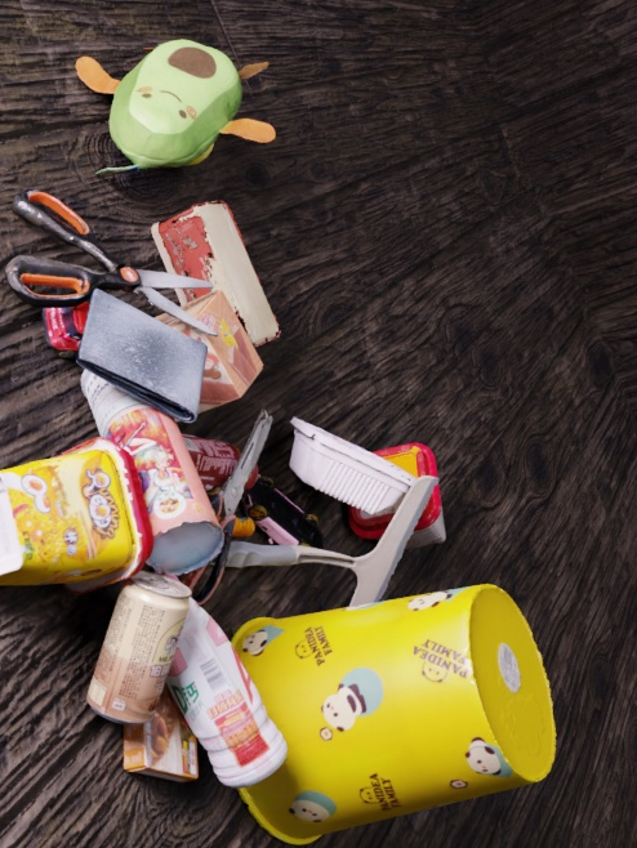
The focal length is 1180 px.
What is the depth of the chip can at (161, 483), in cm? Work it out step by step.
Opposite edges: (104, 378), (179, 577)
True span across the view ≈ 18.5 cm
Span in pixels = √((179 − 104)² + (577 − 378)²) = 213 px
Depth = focal length × true span / span in pixels = 1180 × 18.5 / 213 = 102.5 cm
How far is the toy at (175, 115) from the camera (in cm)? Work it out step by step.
Opposite edges: (95, 92), (264, 62)
True span across the view ≈ 18.4 cm
Span in pixels = √((264 − 95)² + (92 − 62)²) = 172 px
Depth = focal length × true span / span in pixels = 1180 × 18.4 / 172 = 126.2 cm
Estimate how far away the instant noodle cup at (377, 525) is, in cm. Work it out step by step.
Opposite edges: (411, 442), (411, 548)
True span across the view ≈ 13.4 cm
Span in pixels = 548 − 442 = 106 px
Depth = focal length × true span / span in pixels = 1180 × 13.4 / 106 = 149.2 cm
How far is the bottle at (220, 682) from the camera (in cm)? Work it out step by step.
Opposite edges: (188, 601), (280, 766)
True span across the view ≈ 16.4 cm
Span in pixels = √((280 − 188)² + (766 − 601)²) = 189 px
Depth = focal length × true span / span in pixels = 1180 × 16.4 / 189 = 102.4 cm
